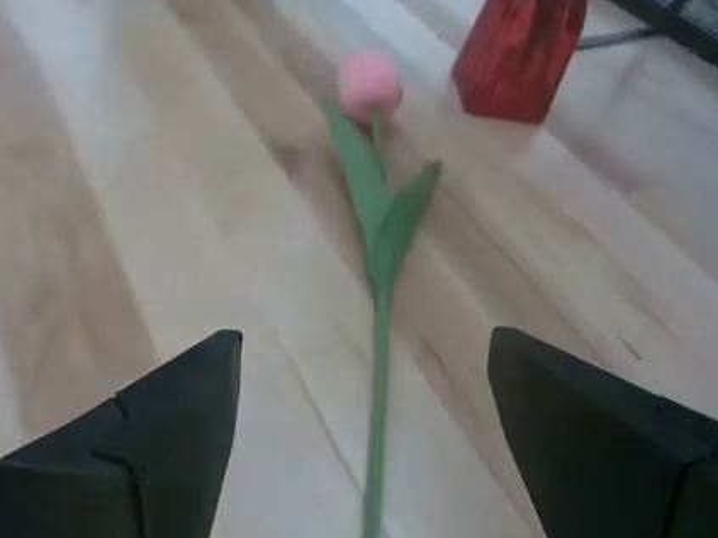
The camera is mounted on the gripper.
Measured from the fingertips in the gripper frame, the red vase lies 4.1 inches to the right, 2.0 inches up and 9.5 inches forward.
Horizontally, the green stem seen at column 377, row 418 is offset from the gripper to the right.
In the wrist camera image, the vertical offset of the pink tulip from the gripper's pointing line is 1.4 inches up.
